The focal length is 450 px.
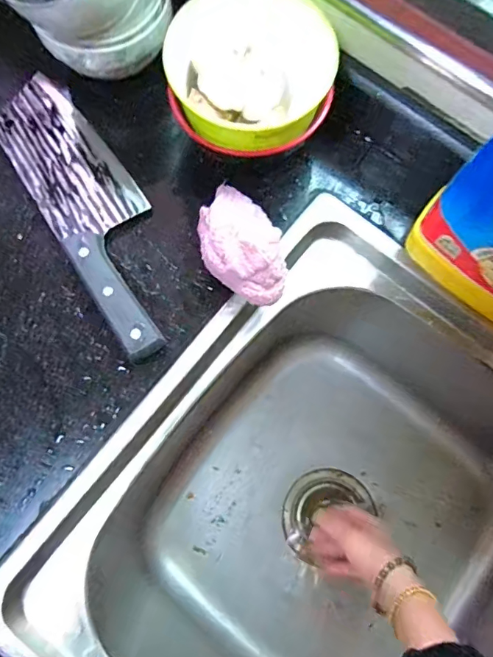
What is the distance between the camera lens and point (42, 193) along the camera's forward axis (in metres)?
0.384

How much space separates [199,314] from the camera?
0.368 metres

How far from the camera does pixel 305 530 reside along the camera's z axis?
52.1 cm

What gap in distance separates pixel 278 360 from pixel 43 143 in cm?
33.2

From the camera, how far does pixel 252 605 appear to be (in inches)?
19.87

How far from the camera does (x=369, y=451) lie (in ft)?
1.777

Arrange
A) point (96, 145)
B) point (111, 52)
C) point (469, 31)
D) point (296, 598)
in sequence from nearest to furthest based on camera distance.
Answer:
point (469, 31) → point (111, 52) → point (96, 145) → point (296, 598)

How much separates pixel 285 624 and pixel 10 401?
0.385m

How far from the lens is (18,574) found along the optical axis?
1.059 ft

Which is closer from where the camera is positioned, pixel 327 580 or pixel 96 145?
pixel 96 145

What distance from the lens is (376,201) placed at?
0.393 metres

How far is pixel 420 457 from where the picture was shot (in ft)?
1.723

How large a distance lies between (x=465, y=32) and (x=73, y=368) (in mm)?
378

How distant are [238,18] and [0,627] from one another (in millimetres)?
470

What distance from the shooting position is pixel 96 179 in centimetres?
38.9

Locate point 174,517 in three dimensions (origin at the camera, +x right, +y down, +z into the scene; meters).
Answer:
(-0.084, 0.220, 0.516)

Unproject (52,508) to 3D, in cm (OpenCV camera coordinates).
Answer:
(-14.6, 13.6, 33.5)

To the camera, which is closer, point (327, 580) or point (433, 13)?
point (433, 13)

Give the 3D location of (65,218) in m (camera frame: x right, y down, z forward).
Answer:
(-0.153, -0.092, 0.379)

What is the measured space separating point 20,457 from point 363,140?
0.385 metres

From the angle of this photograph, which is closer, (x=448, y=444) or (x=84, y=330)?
(x=84, y=330)

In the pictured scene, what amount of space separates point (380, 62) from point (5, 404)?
15.79 inches

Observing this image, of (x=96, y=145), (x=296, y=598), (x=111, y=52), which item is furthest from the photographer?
(x=296, y=598)
